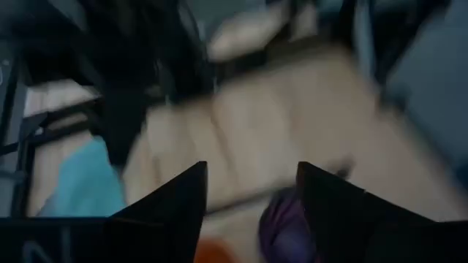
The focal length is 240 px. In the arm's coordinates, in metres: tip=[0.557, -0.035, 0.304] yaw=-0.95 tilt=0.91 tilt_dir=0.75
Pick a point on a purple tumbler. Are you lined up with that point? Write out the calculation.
Purple tumbler: at (285, 215)
Spot straight below the gripper: (268, 222)
Gap right in the picture: about 0.014 m
Gap up in the picture: about 0.005 m
Picture right, in the arm's axes = (cos(yaw), sin(yaw)) = (cos(-0.95), sin(-0.95)) = (0.582, -0.813)
Picture up, in the arm's axes = (-sin(yaw), cos(yaw)) = (0.813, 0.582)
Move = gap right * picture right + gap up * picture up = 0.014 * (0.582, -0.813) + 0.005 * (0.813, 0.582) = (0.012, -0.008) m
Goal = tip + move = (0.557, -0.035) + (0.012, -0.008) = (0.569, -0.043) m
Distance to move = sqrt(0.012^2 + (-0.008)^2) = 0.014 m
Lined up (within 0.02 m)? 0.014 < 0.02, so yes
